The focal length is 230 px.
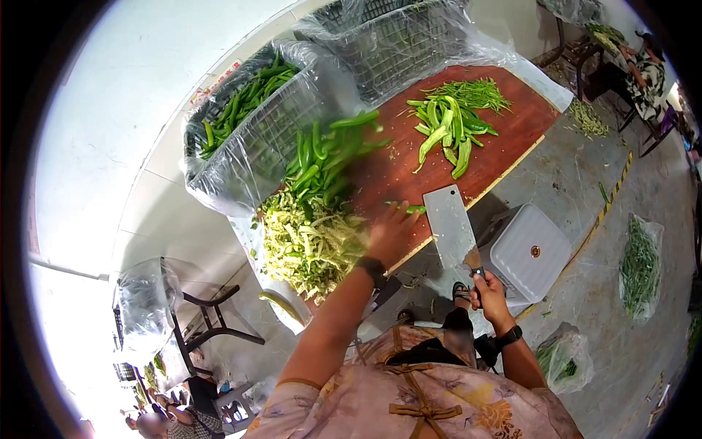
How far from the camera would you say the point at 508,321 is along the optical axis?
35.1 cm

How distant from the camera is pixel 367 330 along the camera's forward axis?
1.17 meters

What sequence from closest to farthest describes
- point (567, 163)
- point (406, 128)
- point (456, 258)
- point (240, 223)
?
point (456, 258), point (406, 128), point (240, 223), point (567, 163)

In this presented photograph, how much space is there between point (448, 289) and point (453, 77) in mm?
1017

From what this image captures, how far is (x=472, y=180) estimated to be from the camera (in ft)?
1.66

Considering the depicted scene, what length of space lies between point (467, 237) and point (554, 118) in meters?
0.53

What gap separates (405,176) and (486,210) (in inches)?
31.86

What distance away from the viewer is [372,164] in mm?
571

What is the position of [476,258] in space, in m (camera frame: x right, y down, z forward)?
(0.226, 0.056, 0.443)

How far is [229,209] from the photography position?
20.52 inches

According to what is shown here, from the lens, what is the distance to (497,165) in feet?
1.62

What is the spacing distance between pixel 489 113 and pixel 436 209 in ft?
1.17

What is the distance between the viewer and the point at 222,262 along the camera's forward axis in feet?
4.56

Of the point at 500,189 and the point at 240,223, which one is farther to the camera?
the point at 500,189

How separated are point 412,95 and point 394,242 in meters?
0.46

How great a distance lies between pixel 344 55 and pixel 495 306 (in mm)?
653

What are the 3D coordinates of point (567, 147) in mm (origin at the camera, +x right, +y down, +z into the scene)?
(1443, -624, 1082)

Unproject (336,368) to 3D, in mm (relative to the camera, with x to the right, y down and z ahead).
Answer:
(-45, 179, 253)

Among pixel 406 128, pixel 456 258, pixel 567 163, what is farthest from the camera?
pixel 567 163

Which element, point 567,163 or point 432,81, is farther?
point 567,163

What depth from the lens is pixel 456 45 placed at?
494 millimetres

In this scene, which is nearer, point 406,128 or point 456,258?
point 456,258

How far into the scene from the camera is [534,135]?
483 mm
